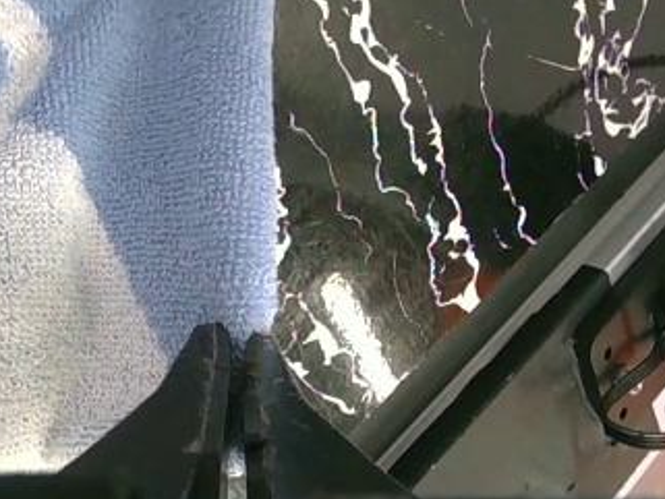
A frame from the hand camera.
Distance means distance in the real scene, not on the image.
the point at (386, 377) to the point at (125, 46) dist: 6.3 inches
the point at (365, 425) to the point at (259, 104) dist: 6.3 inches
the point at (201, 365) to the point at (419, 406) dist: 7.8 inches
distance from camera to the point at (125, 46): 6.7 inches
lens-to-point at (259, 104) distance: 6.2 inches
